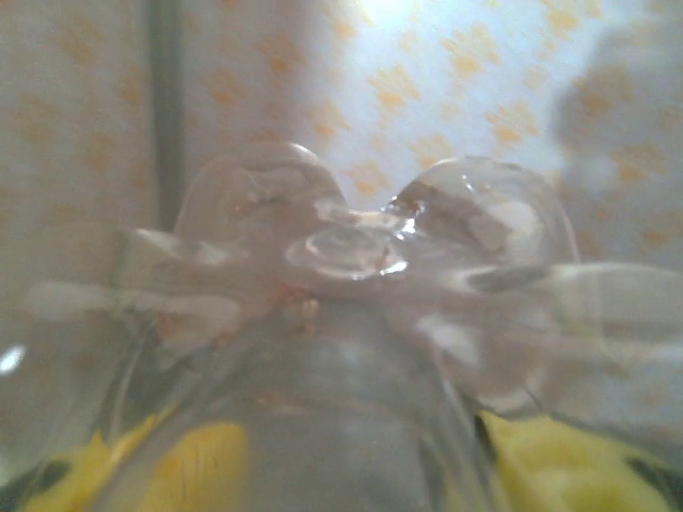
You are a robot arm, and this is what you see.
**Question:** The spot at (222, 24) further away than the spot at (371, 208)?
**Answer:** no

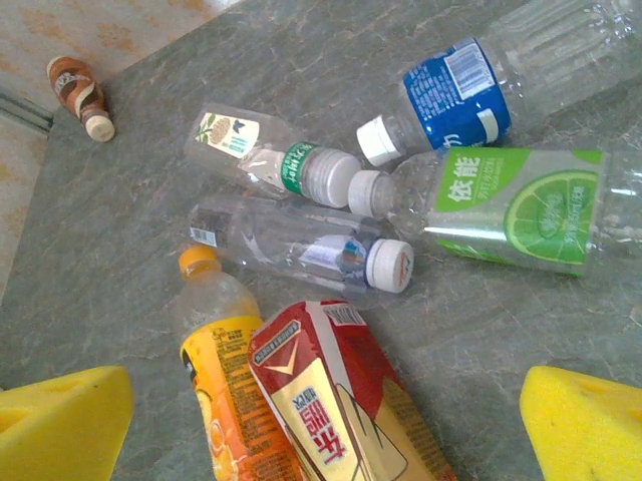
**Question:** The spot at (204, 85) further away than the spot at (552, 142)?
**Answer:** yes

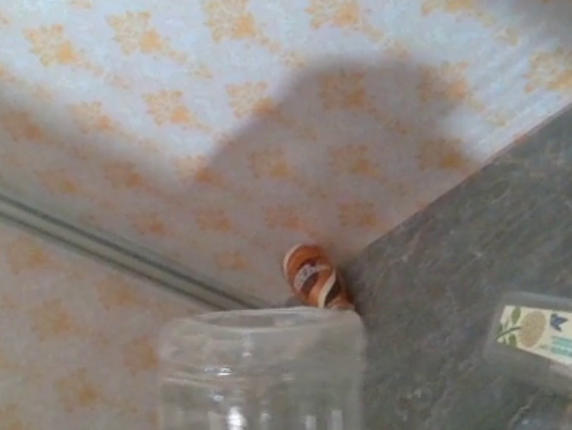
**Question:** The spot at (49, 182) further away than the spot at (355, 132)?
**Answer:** yes

